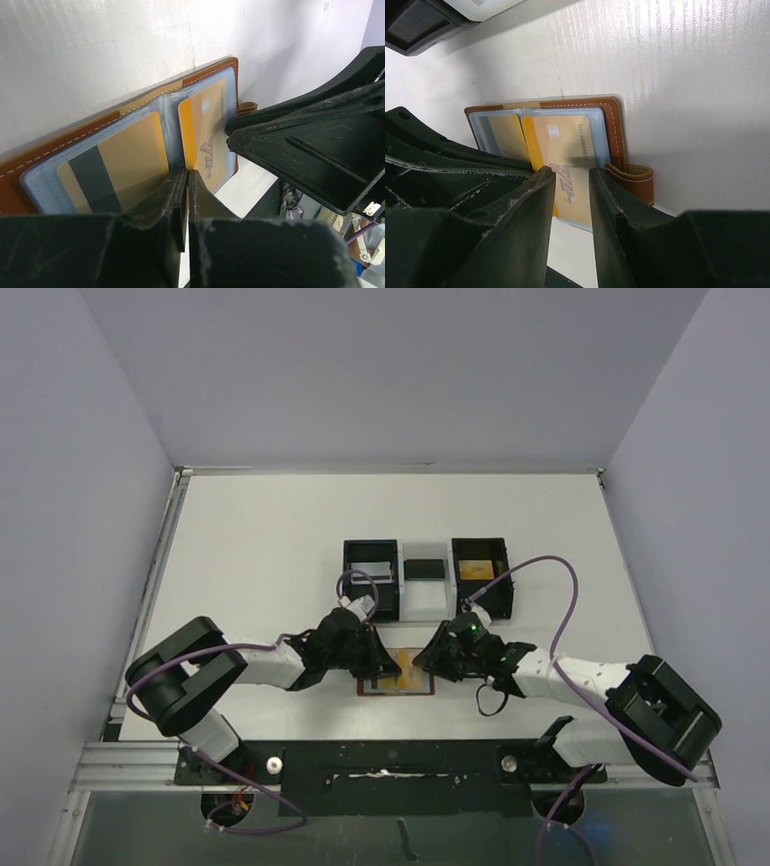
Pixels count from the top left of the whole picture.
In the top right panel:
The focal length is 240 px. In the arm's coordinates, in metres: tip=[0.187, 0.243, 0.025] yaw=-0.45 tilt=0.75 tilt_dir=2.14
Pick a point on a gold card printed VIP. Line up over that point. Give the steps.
Gold card printed VIP: at (565, 156)
Where the gripper would land: (580, 165)
Gap right in the image ≈ -0.011 m
Gap up in the image ≈ 0.002 m
Image right, in the arm's axes = (cos(yaw), sin(yaw)) = (cos(-0.45), sin(-0.45)) = (0.900, -0.435)
Image up, in the arm's axes = (-sin(yaw), cos(yaw)) = (0.435, 0.900)
Move = gap right × image right + gap up × image up = -0.011 × (0.900, -0.435) + 0.002 × (0.435, 0.900) = (-0.009, 0.007) m
Goal = tip + move = (0.187, 0.243) + (-0.009, 0.007) = (0.178, 0.250) m
Distance to move = √((-0.009)² + 0.007²) = 0.011 m
Lined up before the move (within 0.02 m)? 0.011 < 0.02, so yes
